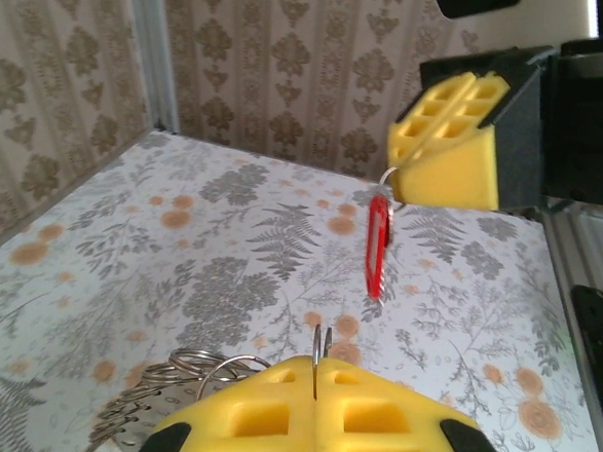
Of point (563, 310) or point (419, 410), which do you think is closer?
point (419, 410)

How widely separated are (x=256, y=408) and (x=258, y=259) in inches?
18.02

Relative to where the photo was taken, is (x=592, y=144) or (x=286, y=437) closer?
(x=286, y=437)

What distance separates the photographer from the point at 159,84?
763mm

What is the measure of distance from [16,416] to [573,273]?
26.49 inches

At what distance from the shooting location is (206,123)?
81.0 cm

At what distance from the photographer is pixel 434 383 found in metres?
0.41

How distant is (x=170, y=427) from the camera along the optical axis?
6.3 centimetres

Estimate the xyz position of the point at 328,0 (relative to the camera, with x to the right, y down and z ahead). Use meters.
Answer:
(0.040, -0.342, 0.605)

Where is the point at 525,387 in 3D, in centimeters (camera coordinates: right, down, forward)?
(23.6, 17.1, 41.2)

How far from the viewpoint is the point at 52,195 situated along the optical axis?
60.9 cm

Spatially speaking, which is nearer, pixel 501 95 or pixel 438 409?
pixel 438 409

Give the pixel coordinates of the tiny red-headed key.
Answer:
(377, 246)

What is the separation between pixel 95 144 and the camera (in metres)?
0.68

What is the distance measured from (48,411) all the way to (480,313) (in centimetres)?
46.9

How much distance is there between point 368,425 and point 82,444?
0.37 m

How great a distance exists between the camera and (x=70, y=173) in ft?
2.09

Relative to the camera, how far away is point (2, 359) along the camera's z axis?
1.290ft
